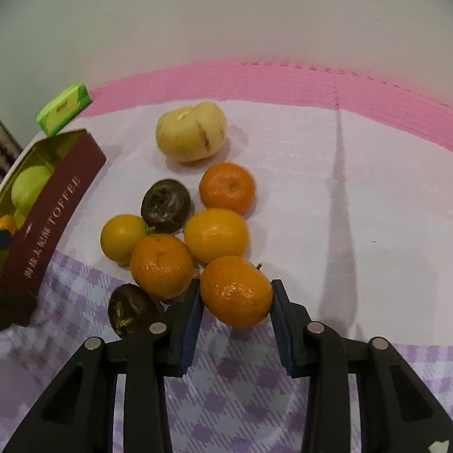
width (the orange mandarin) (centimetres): 3.6
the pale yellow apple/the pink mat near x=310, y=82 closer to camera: pale yellow apple
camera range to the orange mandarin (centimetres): 8.8
